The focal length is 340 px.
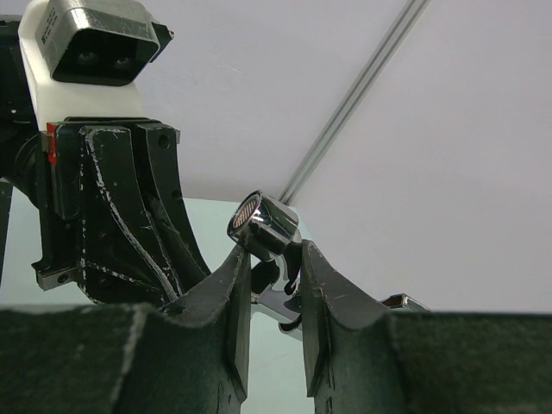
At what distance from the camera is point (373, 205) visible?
0.807 meters

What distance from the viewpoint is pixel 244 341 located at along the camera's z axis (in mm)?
107

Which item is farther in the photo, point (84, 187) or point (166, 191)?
point (166, 191)

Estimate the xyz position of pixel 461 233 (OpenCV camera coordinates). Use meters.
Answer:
(0.344, 0.046, 0.637)

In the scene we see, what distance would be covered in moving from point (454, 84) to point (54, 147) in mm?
717

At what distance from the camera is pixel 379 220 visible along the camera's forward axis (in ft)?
2.583

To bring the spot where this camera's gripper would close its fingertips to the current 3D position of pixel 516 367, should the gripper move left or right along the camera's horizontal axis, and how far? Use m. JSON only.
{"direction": "right", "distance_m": 0.023}

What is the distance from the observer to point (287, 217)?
12.8cm

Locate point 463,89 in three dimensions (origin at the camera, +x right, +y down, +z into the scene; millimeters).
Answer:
(358, -234, 651)

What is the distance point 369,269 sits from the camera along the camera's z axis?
31.62 inches

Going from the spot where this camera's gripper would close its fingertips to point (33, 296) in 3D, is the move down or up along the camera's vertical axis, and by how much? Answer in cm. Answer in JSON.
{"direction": "down", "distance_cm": 11.8}

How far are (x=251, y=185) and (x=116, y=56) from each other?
0.818 m

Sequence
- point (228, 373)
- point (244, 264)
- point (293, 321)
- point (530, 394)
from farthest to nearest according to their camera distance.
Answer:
point (293, 321) → point (244, 264) → point (228, 373) → point (530, 394)

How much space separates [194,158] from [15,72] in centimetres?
64.1

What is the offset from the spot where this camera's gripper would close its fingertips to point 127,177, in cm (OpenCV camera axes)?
(-7.6, -3.3, 2.0)

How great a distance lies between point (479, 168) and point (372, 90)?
33.8 cm

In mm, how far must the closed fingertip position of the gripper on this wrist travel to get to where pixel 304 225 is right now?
847

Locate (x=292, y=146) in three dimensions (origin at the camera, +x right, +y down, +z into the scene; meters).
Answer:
(0.036, -0.173, 0.930)

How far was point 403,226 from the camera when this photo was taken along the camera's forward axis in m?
0.737

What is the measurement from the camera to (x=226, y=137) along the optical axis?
32.63 inches

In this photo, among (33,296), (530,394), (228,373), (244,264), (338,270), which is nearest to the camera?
(530,394)

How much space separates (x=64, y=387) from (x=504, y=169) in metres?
0.695

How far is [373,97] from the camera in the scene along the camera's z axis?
0.830m

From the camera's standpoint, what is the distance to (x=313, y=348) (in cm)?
9.4

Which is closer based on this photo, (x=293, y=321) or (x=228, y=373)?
(x=228, y=373)

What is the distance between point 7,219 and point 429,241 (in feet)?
2.606

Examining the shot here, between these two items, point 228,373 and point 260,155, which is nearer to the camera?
point 228,373
